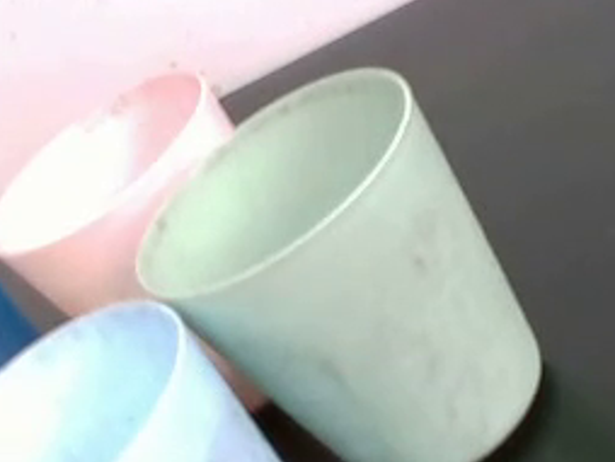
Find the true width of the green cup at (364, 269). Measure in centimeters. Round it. 6
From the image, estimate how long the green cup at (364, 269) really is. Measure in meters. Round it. 0.10
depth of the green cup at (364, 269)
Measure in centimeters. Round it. 29
